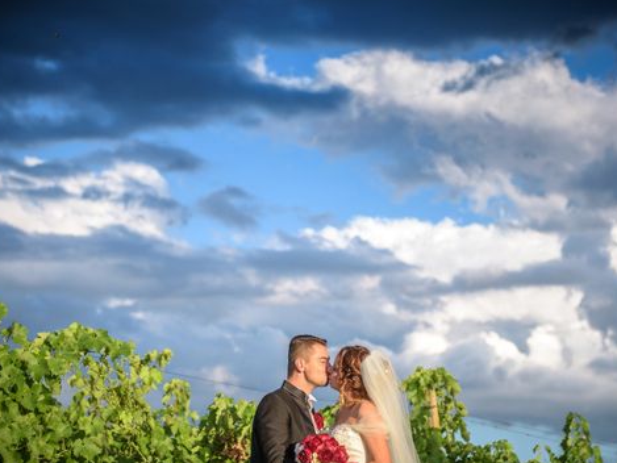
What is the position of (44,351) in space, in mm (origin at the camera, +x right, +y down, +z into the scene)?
(-2784, 1269, 10562)

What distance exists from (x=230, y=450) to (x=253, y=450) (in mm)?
4016

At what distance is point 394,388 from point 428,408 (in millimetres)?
4278

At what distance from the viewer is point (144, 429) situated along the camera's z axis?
438 inches

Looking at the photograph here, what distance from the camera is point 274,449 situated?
22.0 ft

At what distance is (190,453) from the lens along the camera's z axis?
425 inches

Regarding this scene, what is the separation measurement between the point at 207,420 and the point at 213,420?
92 millimetres

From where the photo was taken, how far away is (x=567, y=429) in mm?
10362

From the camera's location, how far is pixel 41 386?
10.5 metres

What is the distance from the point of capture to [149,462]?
35.0 ft

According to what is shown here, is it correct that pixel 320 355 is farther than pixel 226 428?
No

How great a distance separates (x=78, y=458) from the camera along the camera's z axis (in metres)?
10.6

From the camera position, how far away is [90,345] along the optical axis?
36.5 ft

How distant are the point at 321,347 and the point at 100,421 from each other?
4589mm

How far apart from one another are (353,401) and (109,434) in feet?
16.7

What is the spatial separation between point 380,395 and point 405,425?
1.46ft

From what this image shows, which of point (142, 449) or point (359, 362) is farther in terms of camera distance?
point (142, 449)

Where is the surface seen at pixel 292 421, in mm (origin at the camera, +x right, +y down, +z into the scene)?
(-107, 1290, 6777)

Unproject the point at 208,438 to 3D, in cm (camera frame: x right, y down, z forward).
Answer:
(-111, 230, 1111)

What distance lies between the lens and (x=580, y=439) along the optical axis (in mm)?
10289

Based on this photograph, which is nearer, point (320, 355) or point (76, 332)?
point (320, 355)
